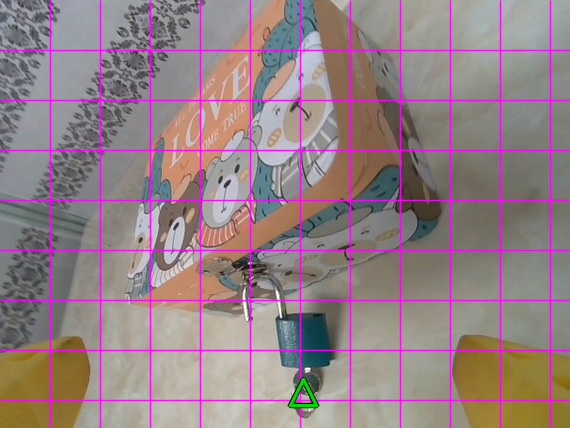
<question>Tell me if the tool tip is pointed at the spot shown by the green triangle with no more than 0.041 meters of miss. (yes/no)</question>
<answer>No</answer>
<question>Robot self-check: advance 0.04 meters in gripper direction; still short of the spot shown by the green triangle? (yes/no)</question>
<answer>Yes</answer>
